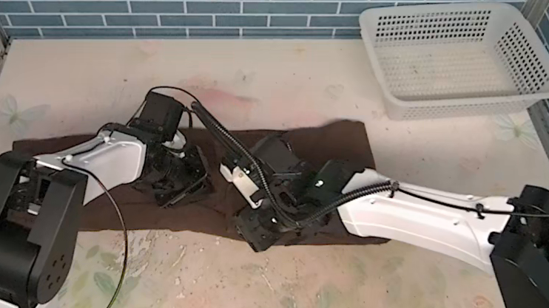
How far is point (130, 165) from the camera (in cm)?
68.3
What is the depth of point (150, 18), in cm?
123.2
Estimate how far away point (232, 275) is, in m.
0.89
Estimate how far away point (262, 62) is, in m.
1.22
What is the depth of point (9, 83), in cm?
116.7
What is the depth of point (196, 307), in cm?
86.1
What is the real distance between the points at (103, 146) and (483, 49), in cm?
91.8
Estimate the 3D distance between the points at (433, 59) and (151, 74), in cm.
62.0
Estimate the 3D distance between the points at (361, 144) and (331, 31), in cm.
34.3
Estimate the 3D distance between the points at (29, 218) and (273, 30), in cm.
65.4
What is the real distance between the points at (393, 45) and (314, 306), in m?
0.60
